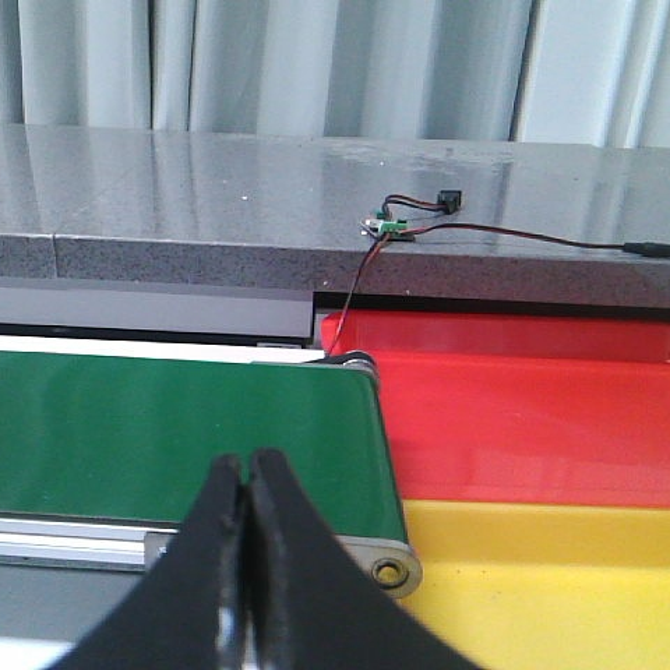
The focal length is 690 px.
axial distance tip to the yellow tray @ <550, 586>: 18.6 cm
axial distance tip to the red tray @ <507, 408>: 36.4 cm
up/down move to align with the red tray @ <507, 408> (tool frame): down: 17.3 cm
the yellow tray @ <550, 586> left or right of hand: right
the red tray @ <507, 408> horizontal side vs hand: right
